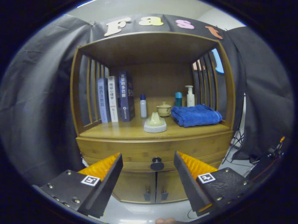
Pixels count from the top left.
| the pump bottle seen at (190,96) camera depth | 51.9 centimetres |
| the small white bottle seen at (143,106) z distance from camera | 52.8 centimetres |
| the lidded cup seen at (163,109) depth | 51.1 centimetres |
